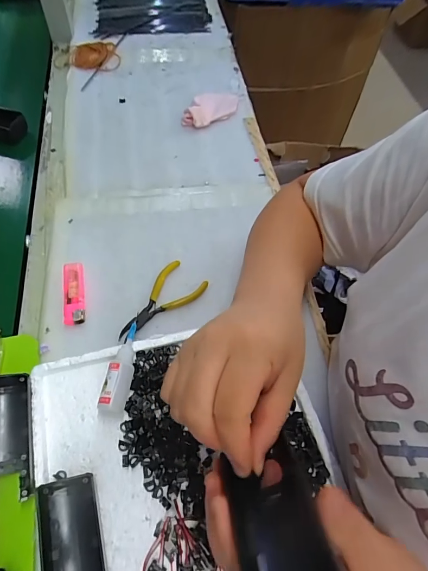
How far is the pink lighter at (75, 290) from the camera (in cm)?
40.8
